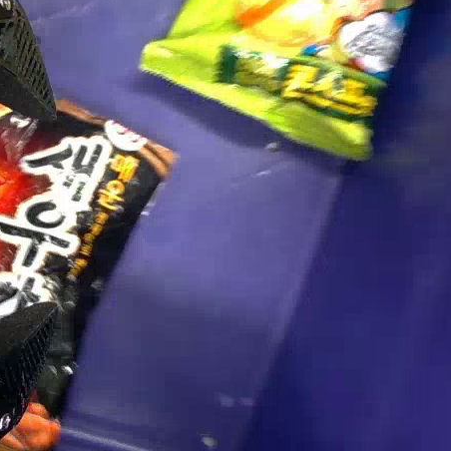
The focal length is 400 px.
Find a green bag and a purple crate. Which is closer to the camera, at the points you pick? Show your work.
Green bag: at (293, 63), depth: about 25.3 cm
Purple crate: at (205, 272), depth: about 28.8 cm
Comparison: 25.3 < 28.8
Answer: green bag
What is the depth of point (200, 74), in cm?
25.9
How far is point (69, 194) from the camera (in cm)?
24.2
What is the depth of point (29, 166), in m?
0.233
